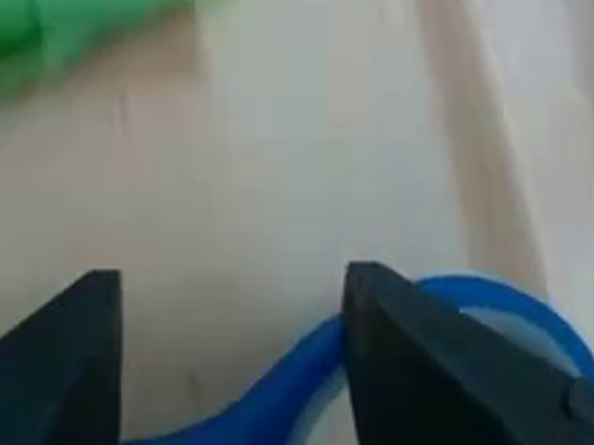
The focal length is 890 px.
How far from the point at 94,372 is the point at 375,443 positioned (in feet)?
0.11

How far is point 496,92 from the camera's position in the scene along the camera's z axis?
12.5cm

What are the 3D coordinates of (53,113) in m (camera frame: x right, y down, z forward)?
(-0.029, -0.013, 0.103)

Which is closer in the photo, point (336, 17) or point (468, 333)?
point (468, 333)

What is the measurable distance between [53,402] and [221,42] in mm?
57

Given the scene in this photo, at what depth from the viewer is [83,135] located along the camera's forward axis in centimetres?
10.4

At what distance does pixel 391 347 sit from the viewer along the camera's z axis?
9.1cm

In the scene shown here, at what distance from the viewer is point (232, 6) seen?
4.47 inches

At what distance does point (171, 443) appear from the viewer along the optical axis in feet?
0.32

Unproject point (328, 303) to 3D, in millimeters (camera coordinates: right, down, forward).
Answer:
(3, 10, 109)

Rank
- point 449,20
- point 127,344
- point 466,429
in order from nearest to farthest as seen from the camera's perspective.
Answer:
1. point 466,429
2. point 127,344
3. point 449,20

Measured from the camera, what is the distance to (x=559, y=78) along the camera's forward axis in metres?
0.13

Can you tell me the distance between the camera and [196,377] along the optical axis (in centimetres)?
10.0

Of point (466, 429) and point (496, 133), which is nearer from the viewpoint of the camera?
point (466, 429)

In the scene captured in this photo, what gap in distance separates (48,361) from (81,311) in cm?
1.2

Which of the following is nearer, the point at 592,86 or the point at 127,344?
the point at 127,344

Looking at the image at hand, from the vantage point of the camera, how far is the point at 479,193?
0.12 m

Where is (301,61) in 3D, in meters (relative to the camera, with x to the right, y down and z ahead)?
(0.000, -0.021, 0.116)

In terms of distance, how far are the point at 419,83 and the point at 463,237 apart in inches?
0.82

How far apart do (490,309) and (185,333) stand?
3.9 centimetres

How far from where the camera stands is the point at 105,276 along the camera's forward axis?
0.10 metres

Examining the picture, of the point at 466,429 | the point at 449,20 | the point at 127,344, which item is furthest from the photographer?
the point at 449,20

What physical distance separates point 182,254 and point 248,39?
29 mm
